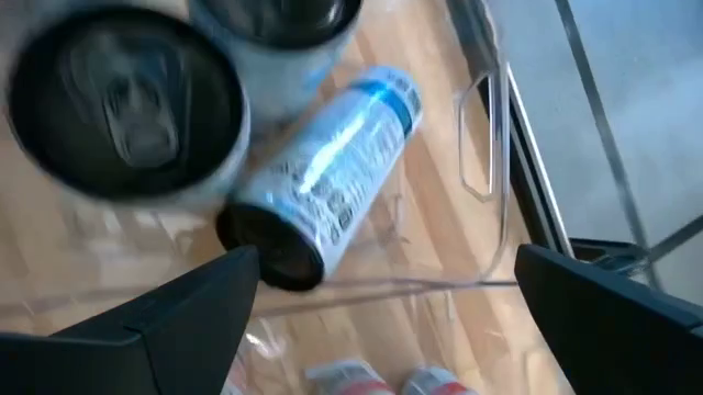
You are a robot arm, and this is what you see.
How much reach is still needed along the approach axis to get level with the blue-labelled can at x=328, y=180? No need to be exact. 6 cm.
how do i move the hand so it points straight at the blue-labelled can at x=328, y=180, left/right and up/down
No need to be exact. 2 cm left / 1 cm up.
